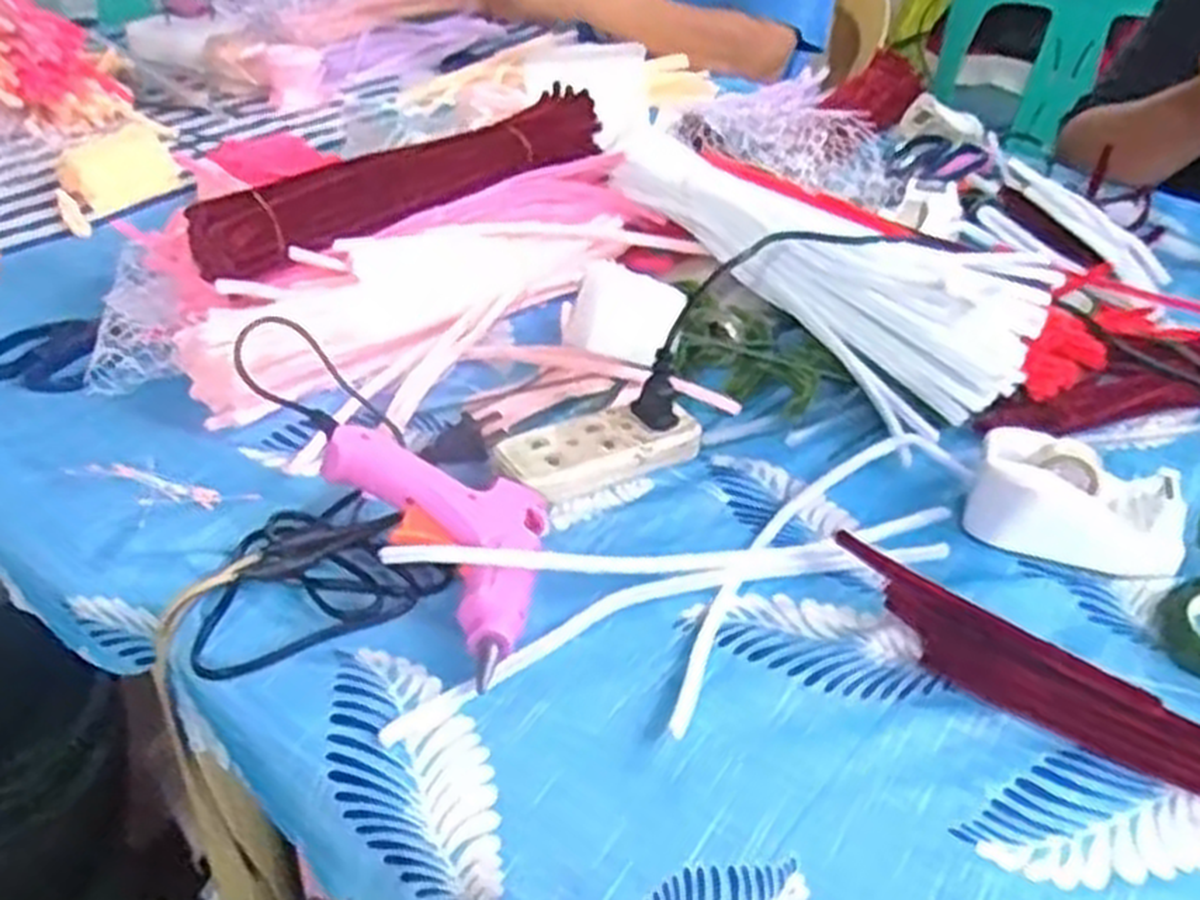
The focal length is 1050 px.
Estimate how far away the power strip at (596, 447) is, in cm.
55.7
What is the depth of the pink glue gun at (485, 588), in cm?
47.1
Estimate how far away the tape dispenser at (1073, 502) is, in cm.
52.9
